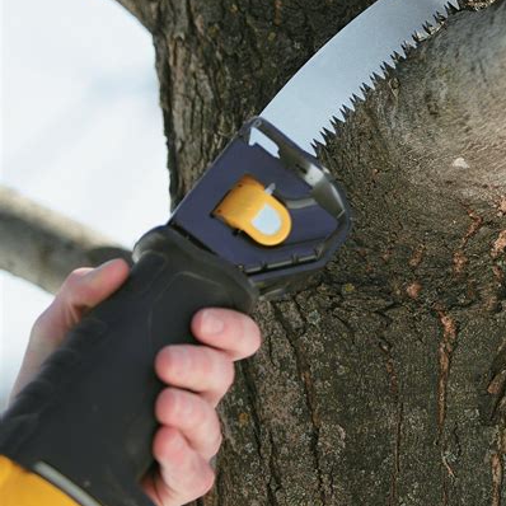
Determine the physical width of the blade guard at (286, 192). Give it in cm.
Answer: About 7.1 cm.
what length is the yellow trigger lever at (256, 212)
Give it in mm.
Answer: About 35 mm.
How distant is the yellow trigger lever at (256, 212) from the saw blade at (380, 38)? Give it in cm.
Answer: About 11.1 cm.
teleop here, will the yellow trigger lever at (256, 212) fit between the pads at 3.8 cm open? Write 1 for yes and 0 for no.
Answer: 1
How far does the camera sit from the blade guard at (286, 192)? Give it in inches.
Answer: About 30.7 in.
